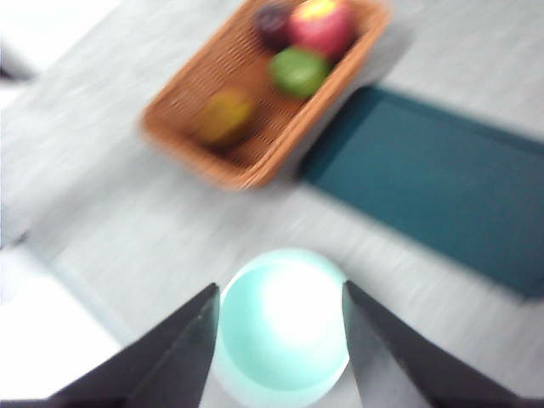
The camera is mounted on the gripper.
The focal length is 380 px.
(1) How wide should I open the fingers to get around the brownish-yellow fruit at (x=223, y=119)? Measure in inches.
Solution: The brownish-yellow fruit at (x=223, y=119) is approximately 3.2 in in width.
